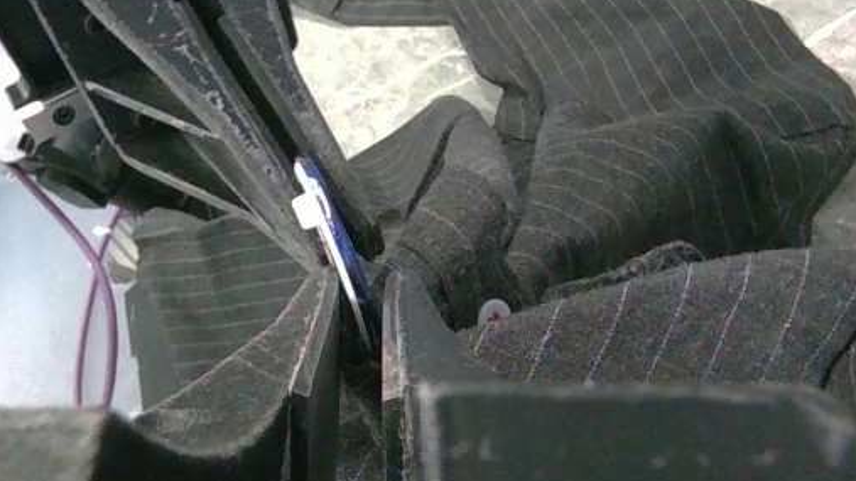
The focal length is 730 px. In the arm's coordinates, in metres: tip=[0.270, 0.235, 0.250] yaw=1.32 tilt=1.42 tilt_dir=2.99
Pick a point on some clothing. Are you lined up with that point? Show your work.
Clothing: pixel (612, 208)
Where the gripper would land, going straight down: (372, 284)
Gap right in the picture ~ 0.015 m
Gap up in the picture ~ 0.067 m
Picture right, in the arm's axes = (cos(yaw), sin(yaw)) = (cos(1.32), sin(1.32)) = (0.248, 0.969)
Picture up, in the arm's axes = (-sin(yaw), cos(yaw)) = (-0.969, 0.248)
Move = gap right * picture right + gap up * picture up = 0.015 * (0.248, 0.969) + 0.067 * (-0.969, 0.248) = (-0.061, 0.031) m
Goal = tip + move = (0.270, 0.235) + (-0.061, 0.031) = (0.209, 0.266) m
Distance to move = sqrt((-0.061)**2 + 0.031**2) = 0.068 m
Lined up (within 0.02 m)? 0.068 >= 0.02, so no
